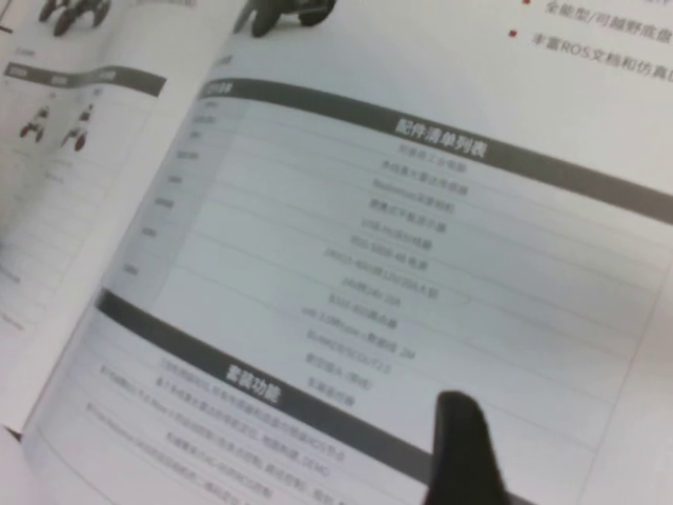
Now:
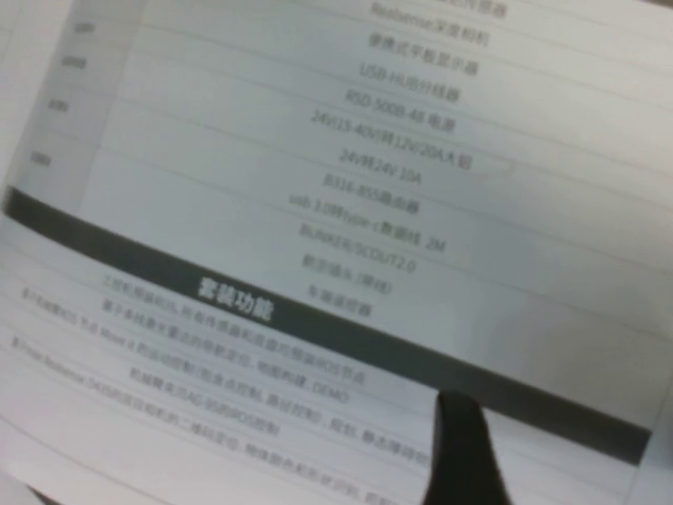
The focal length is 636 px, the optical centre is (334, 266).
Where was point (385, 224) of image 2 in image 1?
[371, 335]
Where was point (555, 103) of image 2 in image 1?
[499, 257]
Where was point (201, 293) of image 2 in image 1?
[228, 376]
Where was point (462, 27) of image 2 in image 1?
[435, 200]
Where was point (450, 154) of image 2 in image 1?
[422, 286]
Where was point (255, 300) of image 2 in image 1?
[267, 385]
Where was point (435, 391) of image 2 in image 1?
[400, 473]
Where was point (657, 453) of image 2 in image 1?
out of view
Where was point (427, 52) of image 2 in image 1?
[410, 214]
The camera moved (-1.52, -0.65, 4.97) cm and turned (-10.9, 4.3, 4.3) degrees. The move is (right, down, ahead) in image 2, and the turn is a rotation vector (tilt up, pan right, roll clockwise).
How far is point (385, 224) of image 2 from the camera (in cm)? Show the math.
In image 1: (371, 335)
Lens distortion: small
Corrected for the turn = (371, 335) rotated by (10.9, -4.3, -4.3) degrees = (324, 212)
Shift in x = 324 − 385 = -61 px
Pixels from centre = 324 − 334 = -10 px
Depth = (focal length × move right − pixels from centre × move ahead) ÷ shift = (636 × (-1.52) − (-10) × 4.97) ÷ (-61) = (-966.72 − (-49.7)) ÷ (-61) = -917.02 ÷ (-61) = 15.0 cm
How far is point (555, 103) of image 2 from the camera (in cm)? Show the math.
In image 1: (499, 257)
Lens distortion: small
Corrected for the turn = (499, 257) rotated by (10.9, -4.3, -4.3) degrees = (446, 125)
Shift in x = 446 − 555 = -109 px
Pixels from centre = 446 − 334 = 112 px
Depth = (focal length × move right − pixels from centre × move ahead) ÷ shift = (636 × (-1.52) − 112 × 4.97) ÷ (-109) = (-966.72 − 556.64) ÷ (-109) = -1523.36 ÷ (-109) = 14.0 cm
